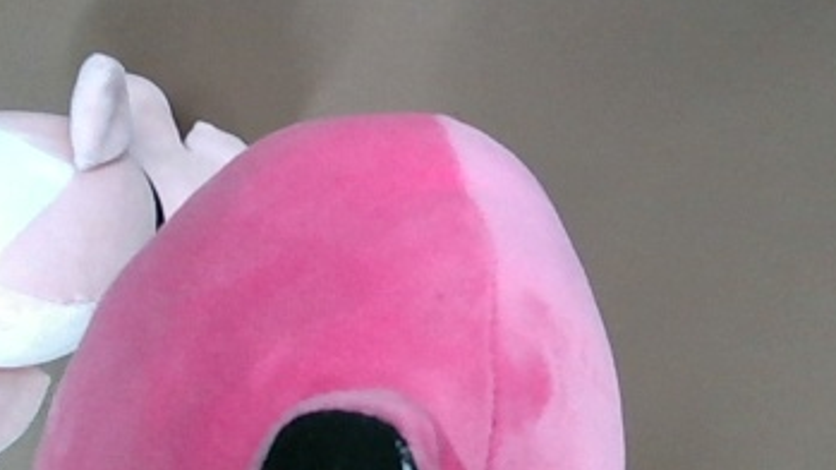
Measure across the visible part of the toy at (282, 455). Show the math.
Physical span ≈ 12.6 cm
Edges: (37, 455), (624, 455)
Span in pixels = 624 − 37 = 587 px
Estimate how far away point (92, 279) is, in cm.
36.1
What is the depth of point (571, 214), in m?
0.52
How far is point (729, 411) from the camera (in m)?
0.57
